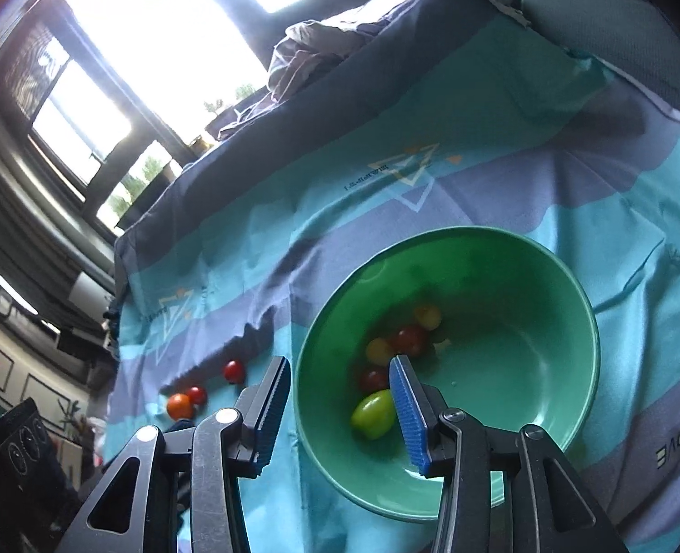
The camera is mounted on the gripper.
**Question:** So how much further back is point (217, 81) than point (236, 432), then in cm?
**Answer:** 90.7 cm

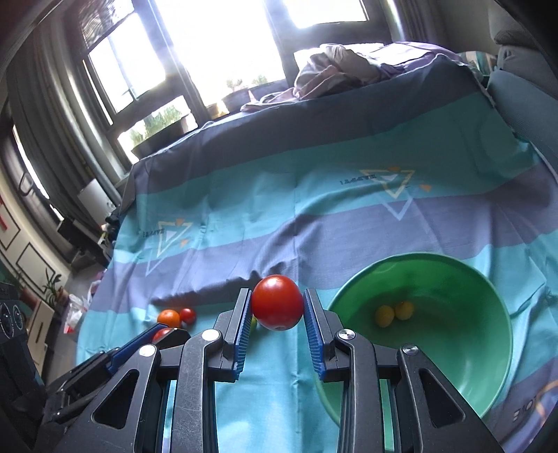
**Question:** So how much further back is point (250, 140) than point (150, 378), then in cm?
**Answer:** 49.1 cm

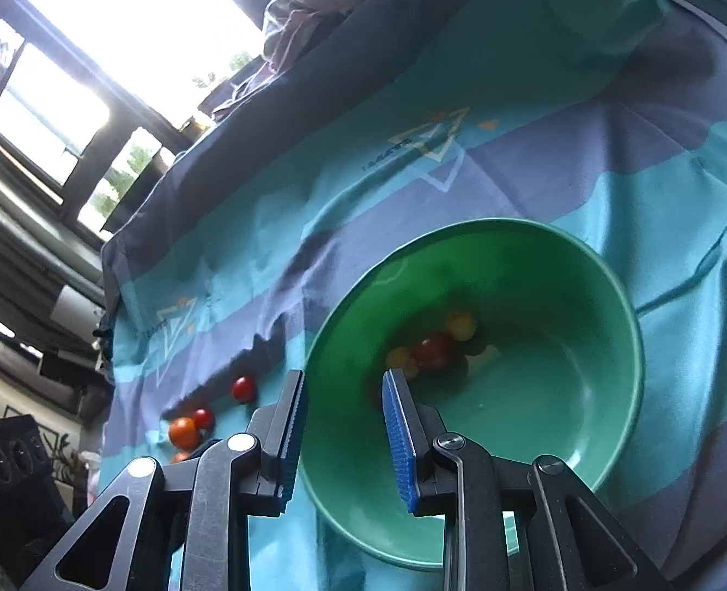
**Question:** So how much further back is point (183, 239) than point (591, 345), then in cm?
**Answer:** 45.3 cm

